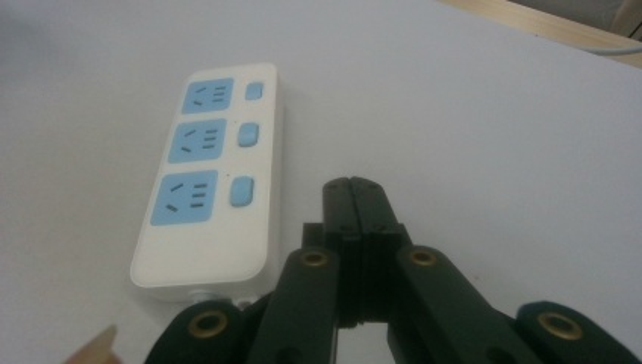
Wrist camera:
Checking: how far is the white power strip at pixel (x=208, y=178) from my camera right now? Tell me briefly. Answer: 7.4 inches from the camera.
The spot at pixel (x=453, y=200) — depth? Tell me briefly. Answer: 8.9 inches.
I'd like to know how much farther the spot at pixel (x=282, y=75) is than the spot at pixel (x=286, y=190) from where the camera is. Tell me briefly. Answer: Roughly 2.6 inches farther from the camera.
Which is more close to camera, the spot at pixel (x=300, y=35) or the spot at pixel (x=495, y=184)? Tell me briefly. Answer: That's the spot at pixel (x=495, y=184).
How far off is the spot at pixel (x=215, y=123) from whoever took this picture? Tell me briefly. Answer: The spot at pixel (x=215, y=123) sits about 8.4 inches away.
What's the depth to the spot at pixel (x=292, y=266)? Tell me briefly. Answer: 2.8 inches, roughly.
